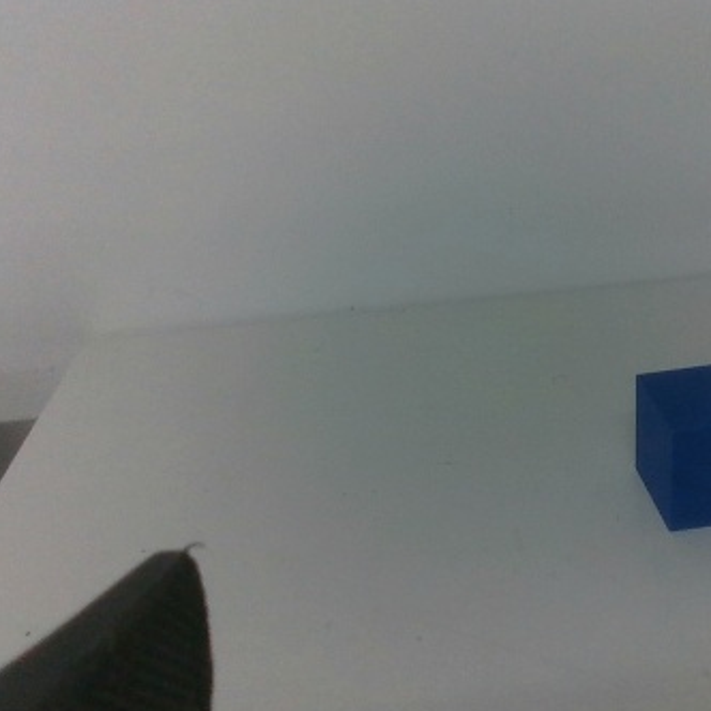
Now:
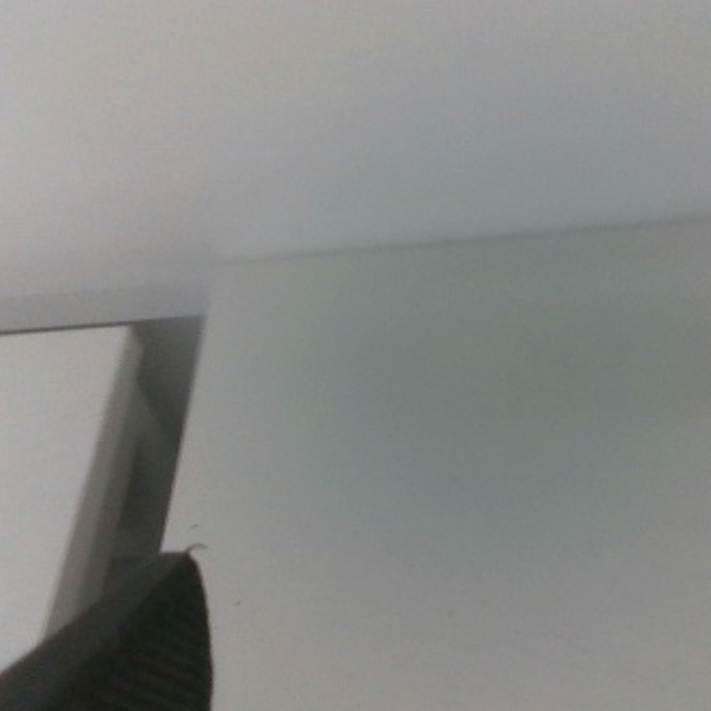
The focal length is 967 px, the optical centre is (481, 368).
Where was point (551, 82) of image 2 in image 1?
[441, 115]
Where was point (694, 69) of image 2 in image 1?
[590, 106]
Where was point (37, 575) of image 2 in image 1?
out of view
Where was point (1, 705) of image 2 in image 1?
on the gripper
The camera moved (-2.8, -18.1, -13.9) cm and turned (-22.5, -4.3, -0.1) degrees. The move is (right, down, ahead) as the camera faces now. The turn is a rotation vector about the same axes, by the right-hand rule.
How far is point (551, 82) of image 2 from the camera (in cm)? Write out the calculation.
In image 1: (441, 115)
Lens distortion: small
Corrected for the turn = (441, 115) rotated by (22.5, 4.3, 0.1) degrees = (515, -365)
Shift in y = -365 − 82 = -447 px
Pixels from centre = -365 − 368 = -733 px
Depth = (focal length × move down − pixels from centre × move ahead) / shift = (967 × (-18.1) − (-733) × (-13.9)) / (-447) = (-17502.7 − 10188.7) / (-447) = -27691.4 / (-447) = 61.9 cm
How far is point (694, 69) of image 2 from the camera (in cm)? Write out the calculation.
In image 1: (590, 106)
Lens distortion: small
Corrected for the turn = (590, 106) rotated by (22.5, 4.3, 0.1) degrees = (699, -386)
Shift in y = -386 − 69 = -455 px
Pixels from centre = -386 − 368 = -754 px
Depth = (focal length × move down − pixels from centre × move ahead) / shift = (967 × (-18.1) − (-754) × (-13.9)) / (-455) = (-17502.7 − 10480.6) / (-455) = -27983.3 / (-455) = 61.5 cm
